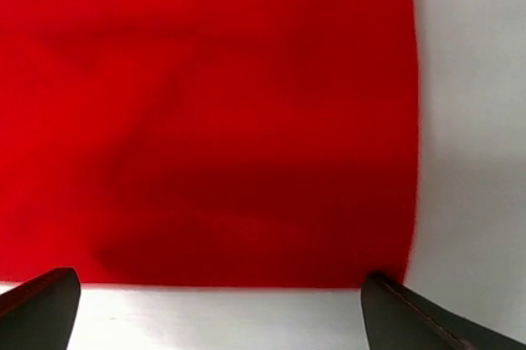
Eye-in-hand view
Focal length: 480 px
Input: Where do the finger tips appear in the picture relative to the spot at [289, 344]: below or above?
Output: above
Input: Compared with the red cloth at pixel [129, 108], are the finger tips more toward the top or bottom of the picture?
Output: bottom
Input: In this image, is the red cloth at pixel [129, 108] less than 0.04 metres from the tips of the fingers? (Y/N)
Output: N
